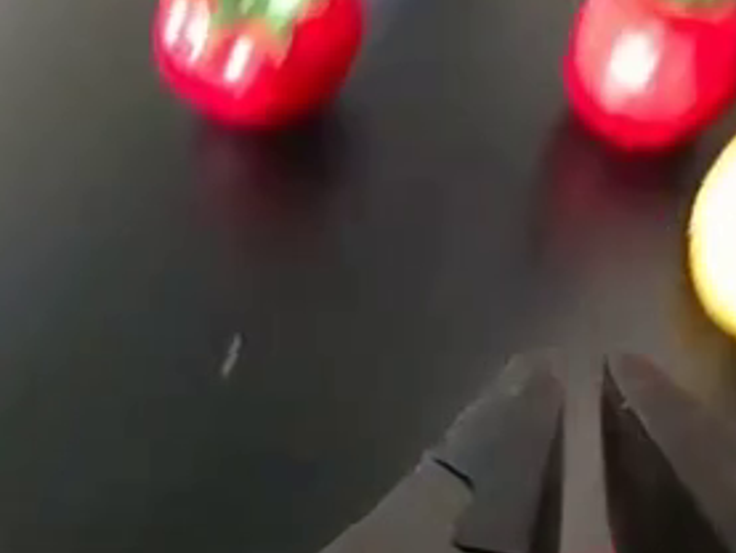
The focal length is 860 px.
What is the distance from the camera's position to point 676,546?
7.0 centimetres

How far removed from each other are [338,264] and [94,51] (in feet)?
0.451

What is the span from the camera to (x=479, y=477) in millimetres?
71

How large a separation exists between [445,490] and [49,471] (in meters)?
0.220

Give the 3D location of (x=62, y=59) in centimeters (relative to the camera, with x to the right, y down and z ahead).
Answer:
(-11.5, -8.3, 34.9)

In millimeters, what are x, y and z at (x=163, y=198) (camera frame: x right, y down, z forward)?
(-69, -28, 314)

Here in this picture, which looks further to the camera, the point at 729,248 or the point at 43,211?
the point at 43,211

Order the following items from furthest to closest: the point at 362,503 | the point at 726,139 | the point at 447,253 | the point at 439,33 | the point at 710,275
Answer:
the point at 439,33, the point at 726,139, the point at 447,253, the point at 710,275, the point at 362,503

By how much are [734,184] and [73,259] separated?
8.65 inches

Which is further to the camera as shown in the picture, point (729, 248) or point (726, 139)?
point (726, 139)

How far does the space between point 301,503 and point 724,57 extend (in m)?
0.202

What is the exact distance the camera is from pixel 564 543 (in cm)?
24.7

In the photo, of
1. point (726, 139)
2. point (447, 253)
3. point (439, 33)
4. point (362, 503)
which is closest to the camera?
point (362, 503)

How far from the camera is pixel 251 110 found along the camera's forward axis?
0.299 meters

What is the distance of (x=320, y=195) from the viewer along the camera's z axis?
31.5 cm

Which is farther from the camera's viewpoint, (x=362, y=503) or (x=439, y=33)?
(x=439, y=33)

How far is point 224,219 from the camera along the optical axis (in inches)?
12.17

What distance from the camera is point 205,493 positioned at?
0.849 ft

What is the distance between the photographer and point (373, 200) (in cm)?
31.3

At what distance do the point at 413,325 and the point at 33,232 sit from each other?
0.131 meters

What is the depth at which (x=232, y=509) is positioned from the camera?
0.256 meters

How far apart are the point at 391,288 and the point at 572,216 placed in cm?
7.3

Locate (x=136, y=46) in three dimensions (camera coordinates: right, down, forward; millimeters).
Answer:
(-89, -91, 354)
